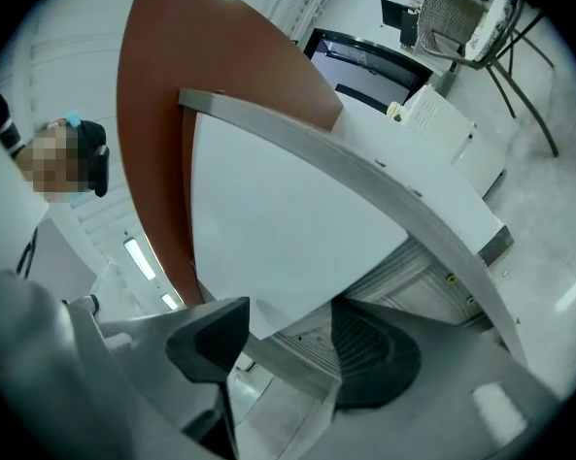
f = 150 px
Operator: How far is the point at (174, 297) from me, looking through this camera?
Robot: 3581 millimeters
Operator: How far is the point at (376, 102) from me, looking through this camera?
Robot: 3469 millimeters
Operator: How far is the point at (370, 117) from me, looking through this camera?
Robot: 307 millimeters
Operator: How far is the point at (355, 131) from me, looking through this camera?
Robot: 323 millimeters
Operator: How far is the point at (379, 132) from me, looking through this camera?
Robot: 306 millimeters
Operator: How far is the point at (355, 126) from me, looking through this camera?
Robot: 321 millimeters
